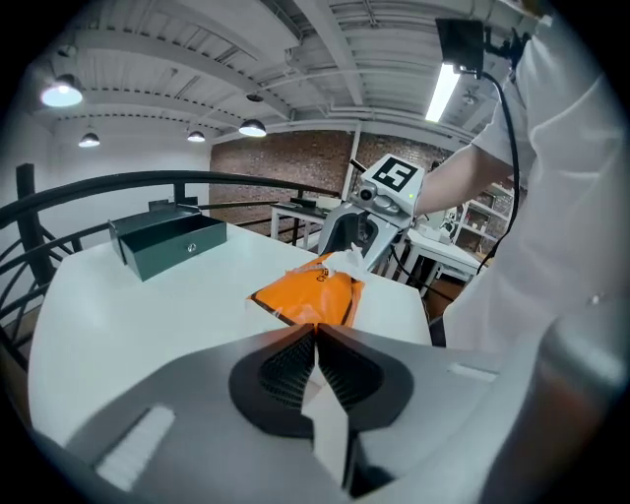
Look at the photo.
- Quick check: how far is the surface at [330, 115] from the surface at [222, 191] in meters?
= 4.25
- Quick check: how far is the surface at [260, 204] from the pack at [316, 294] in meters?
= 1.40
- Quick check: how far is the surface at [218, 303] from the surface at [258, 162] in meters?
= 4.77
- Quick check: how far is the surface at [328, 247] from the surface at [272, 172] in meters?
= 4.31
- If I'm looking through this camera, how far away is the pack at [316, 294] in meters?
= 0.12
